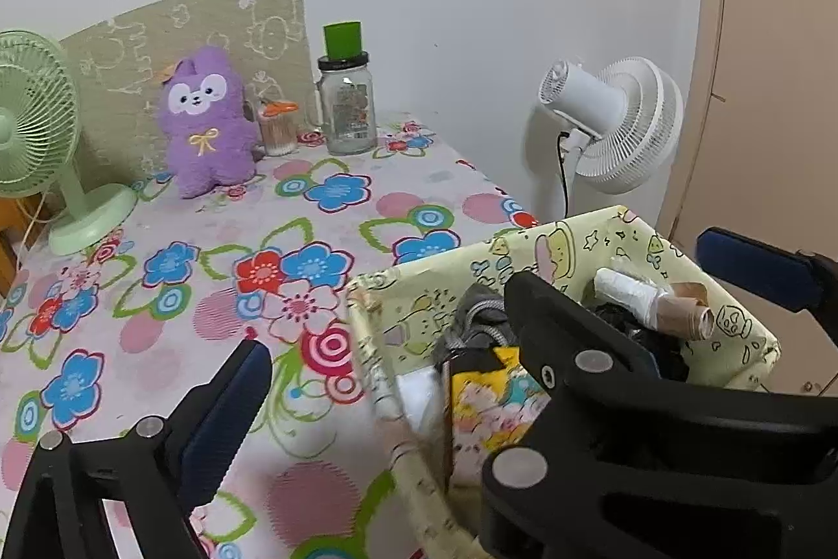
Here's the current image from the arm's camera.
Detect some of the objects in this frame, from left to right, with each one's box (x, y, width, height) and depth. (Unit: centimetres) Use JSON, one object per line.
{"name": "purple plush toy", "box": [159, 45, 99, 153], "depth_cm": 47.3}
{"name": "small orange-lidded jar", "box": [257, 101, 42, 55], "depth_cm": 54.9}
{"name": "glass jar", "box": [318, 52, 59, 102], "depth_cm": 50.4}
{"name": "white electric fan", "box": [539, 57, 144, 147], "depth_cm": 65.6}

